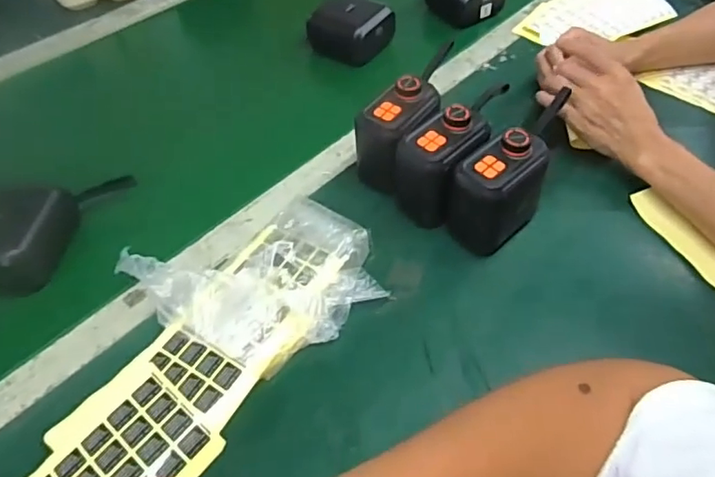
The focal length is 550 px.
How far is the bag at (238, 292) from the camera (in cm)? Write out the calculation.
Edges: (154, 309), (370, 247)
Physical size ≈ 18.9 cm
Apparent size = √((370 − 154)² + (309 − 247)²) = 225 px
Distance = focal length × physical size / apparent size = 550 × 18.9 / 225 = 46.2 cm
